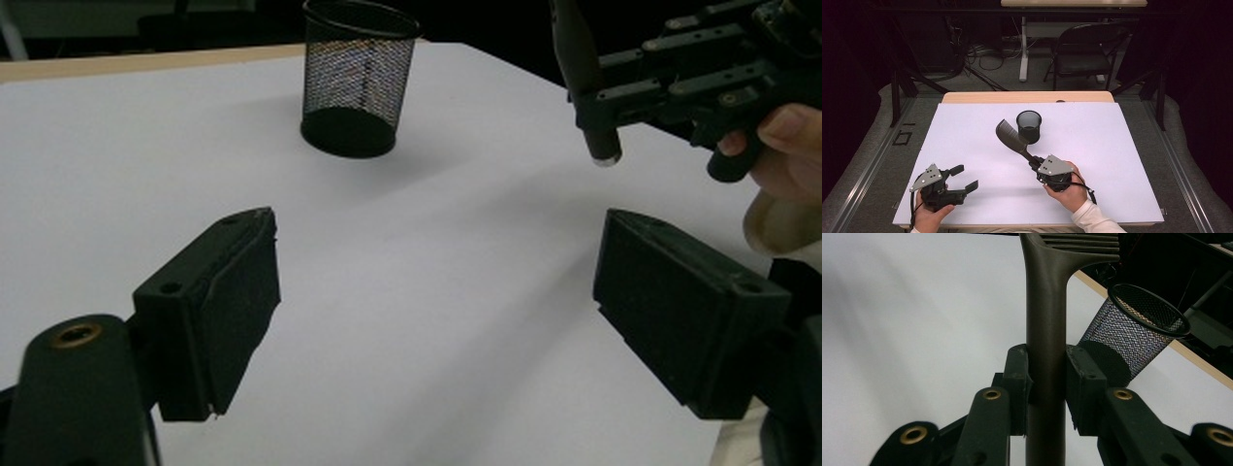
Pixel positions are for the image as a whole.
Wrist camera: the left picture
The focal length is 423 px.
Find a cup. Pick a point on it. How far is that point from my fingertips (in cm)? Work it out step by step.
Where the fingertips would meet: pixel (448, 240), depth ≈ 11.2 cm
Cup: pixel (355, 78), depth ≈ 30.2 cm
Ahead = object depth − fingertip depth = 30.2 − 11.2 = 19.0 cm
Right of the fingertips ≈ -4.9 cm
Down from the fingertips ≈ -11.3 cm
Total distance = √(ahead² + right² + down²) = √(19.0² + (-4.9)² + (-11.3)²) = 22.6 cm
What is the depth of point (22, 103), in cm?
30.7
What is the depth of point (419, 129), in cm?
41.1
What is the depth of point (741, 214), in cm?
41.1
